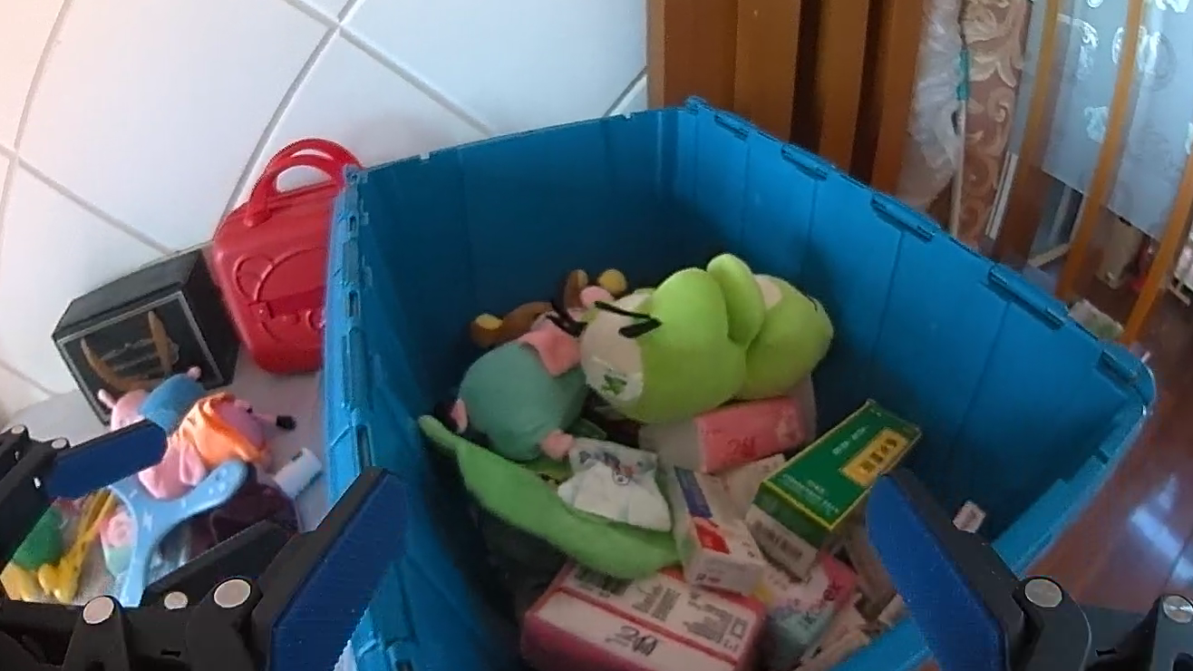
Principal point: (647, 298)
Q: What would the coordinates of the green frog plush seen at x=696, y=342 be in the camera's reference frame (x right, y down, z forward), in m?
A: 0.039, 0.022, 0.363
